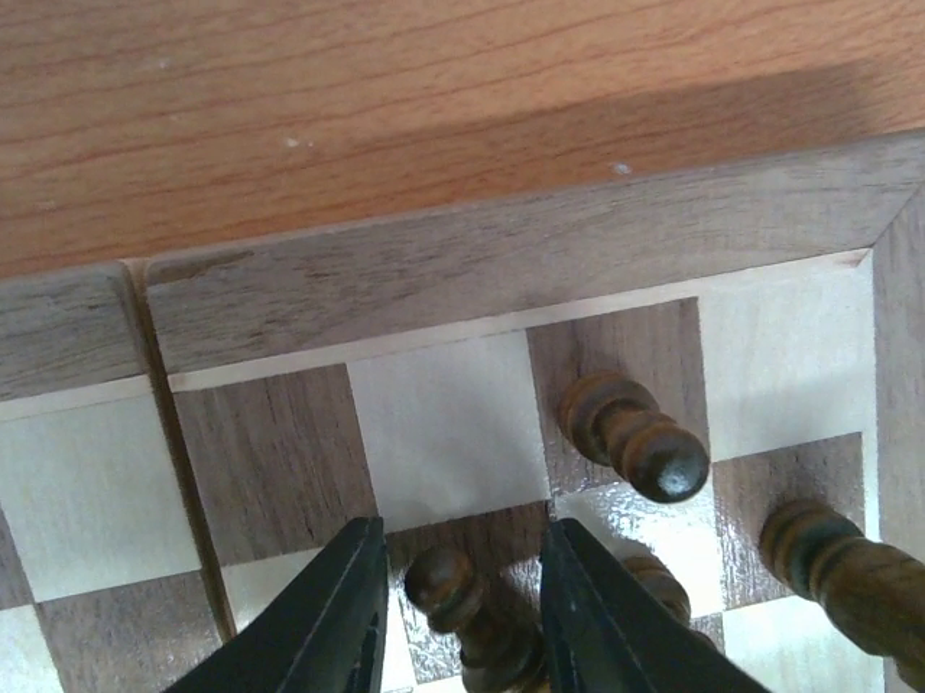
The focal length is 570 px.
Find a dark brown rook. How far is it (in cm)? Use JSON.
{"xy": [869, 585], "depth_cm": 8.4}
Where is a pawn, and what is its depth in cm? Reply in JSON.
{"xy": [612, 419], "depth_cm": 8.3}
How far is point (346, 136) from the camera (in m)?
0.109
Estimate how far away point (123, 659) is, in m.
0.095
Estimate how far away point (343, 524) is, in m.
0.095
